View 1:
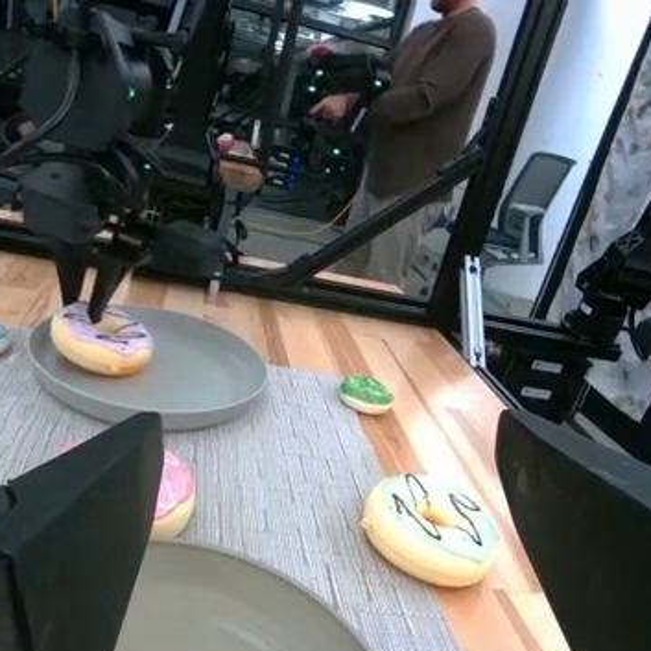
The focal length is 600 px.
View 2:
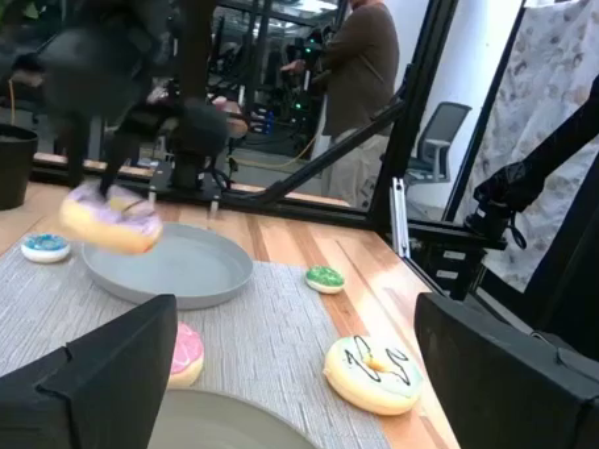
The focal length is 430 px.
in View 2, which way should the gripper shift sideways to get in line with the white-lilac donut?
Left
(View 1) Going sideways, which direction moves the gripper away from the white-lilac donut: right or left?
Right
